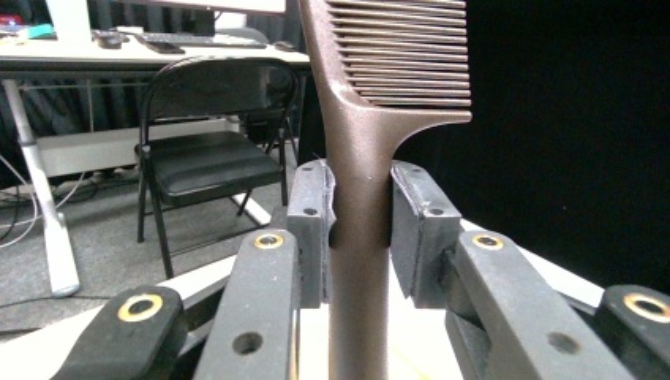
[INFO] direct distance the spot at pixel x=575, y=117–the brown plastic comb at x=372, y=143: 77 centimeters
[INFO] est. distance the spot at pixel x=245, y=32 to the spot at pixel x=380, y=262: 193 centimeters
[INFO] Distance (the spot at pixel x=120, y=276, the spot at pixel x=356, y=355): 131 centimeters
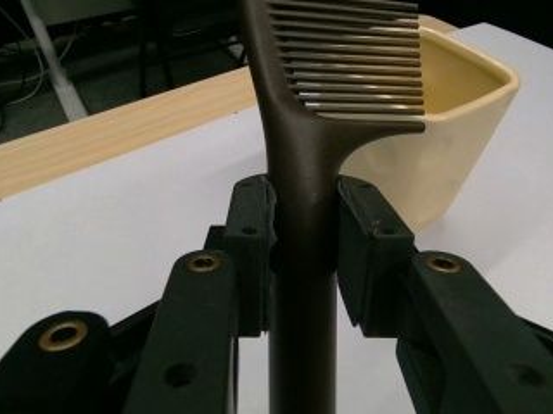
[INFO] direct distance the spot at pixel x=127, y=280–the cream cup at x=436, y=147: 19 centimeters
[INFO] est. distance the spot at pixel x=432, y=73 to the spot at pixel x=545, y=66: 31 centimeters
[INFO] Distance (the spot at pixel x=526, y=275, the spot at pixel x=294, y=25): 23 centimeters
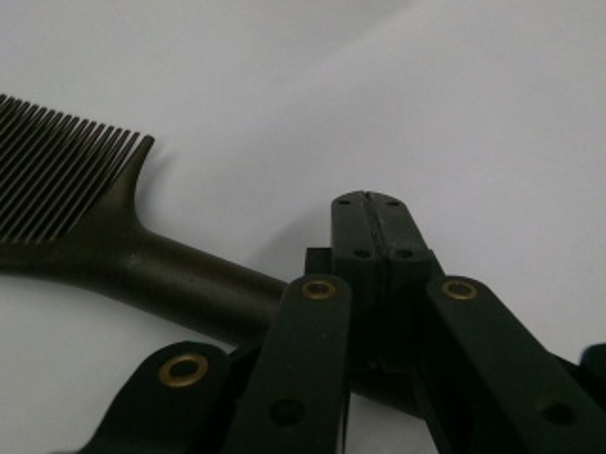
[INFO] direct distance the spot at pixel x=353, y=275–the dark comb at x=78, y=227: 6 centimeters
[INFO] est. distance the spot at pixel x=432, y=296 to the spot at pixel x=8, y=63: 14 centimeters
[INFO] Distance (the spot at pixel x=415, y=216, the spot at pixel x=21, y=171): 10 centimeters
